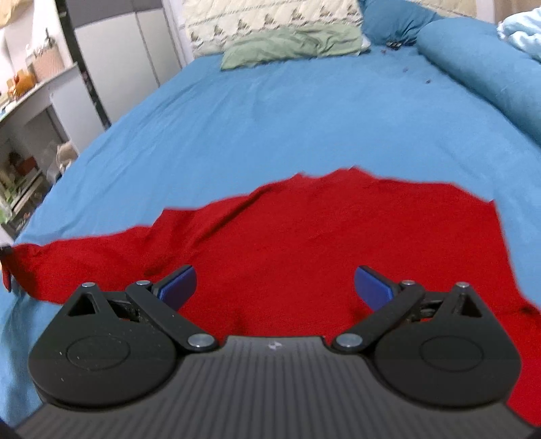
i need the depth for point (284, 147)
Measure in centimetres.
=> 44.1 centimetres.
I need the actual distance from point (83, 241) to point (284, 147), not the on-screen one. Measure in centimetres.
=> 39.2 centimetres.
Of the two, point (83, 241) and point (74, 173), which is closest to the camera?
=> Point (83, 241).
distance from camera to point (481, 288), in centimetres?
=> 17.8 centimetres.
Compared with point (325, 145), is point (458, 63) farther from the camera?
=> Yes.
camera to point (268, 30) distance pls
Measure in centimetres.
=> 107.3 centimetres.
